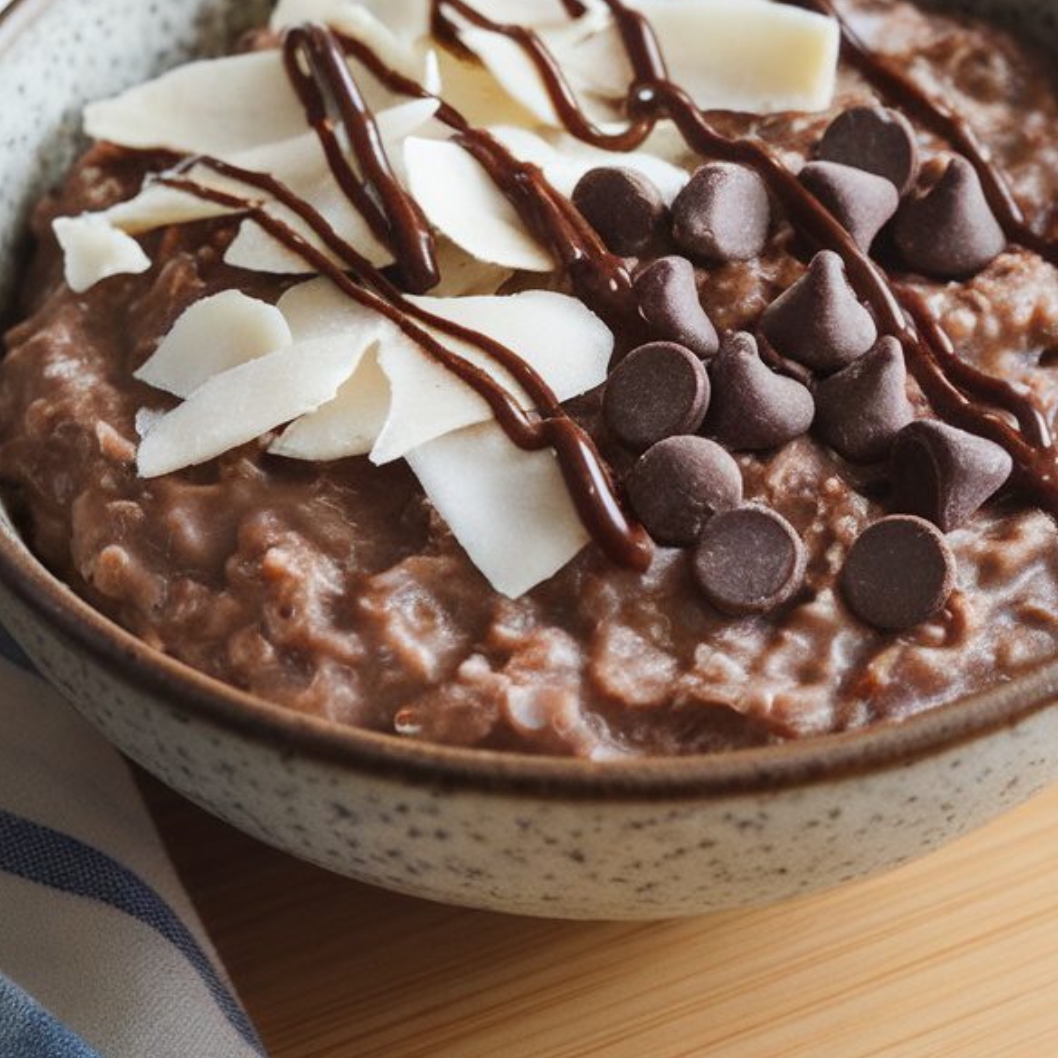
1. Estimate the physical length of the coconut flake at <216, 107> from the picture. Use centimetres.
3.7
